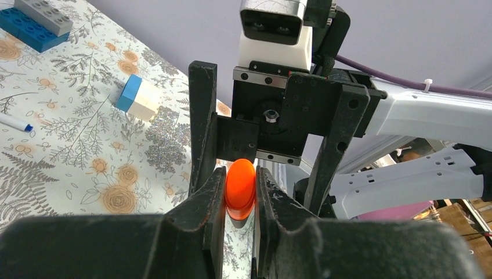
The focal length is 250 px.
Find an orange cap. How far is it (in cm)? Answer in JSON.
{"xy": [241, 174], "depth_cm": 12.6}
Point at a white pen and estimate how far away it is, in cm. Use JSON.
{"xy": [9, 120], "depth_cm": 29.1}
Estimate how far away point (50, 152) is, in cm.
30.7
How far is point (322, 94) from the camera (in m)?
0.194
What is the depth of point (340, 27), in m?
0.243
